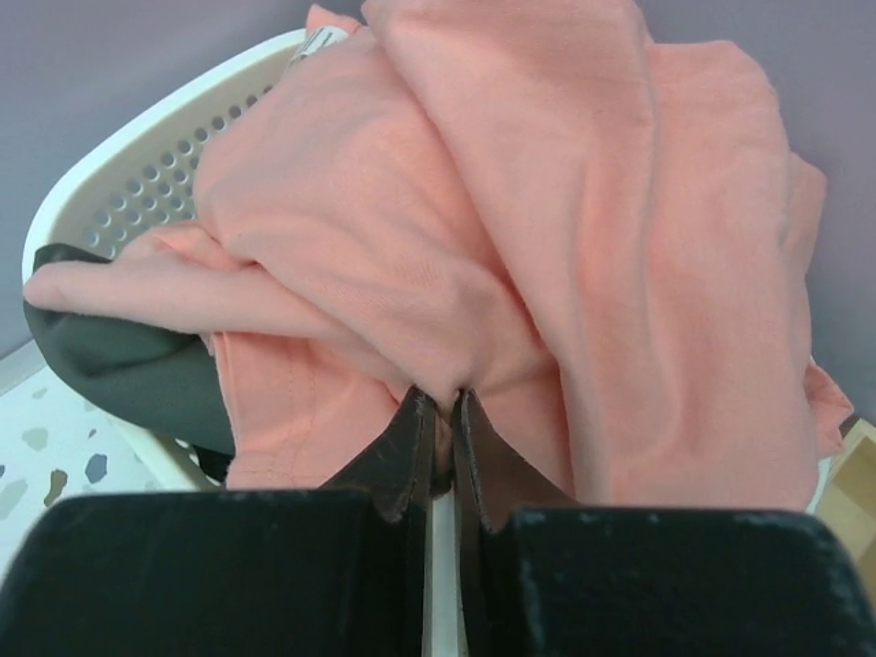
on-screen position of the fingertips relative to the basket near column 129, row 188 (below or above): below
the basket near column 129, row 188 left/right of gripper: left
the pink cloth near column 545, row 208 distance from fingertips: 2.3 in
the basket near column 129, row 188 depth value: 10.9 in
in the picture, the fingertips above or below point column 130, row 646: above
